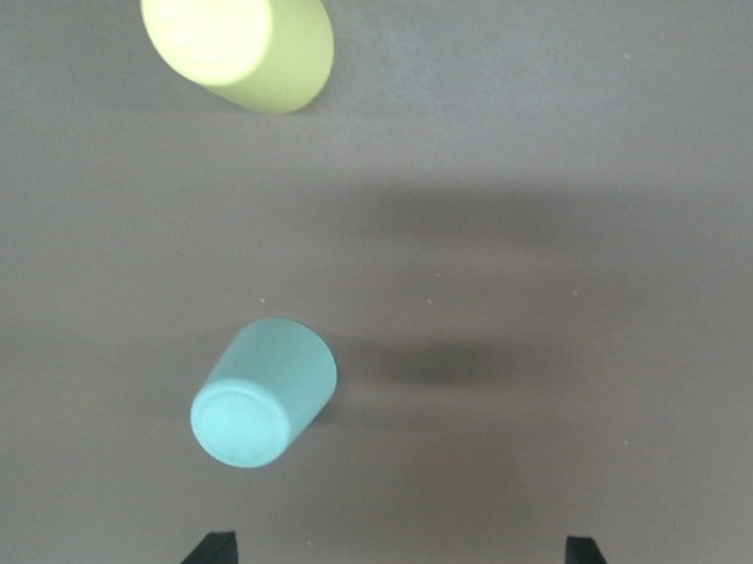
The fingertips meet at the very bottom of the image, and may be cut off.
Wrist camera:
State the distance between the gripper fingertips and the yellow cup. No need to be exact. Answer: 215 mm
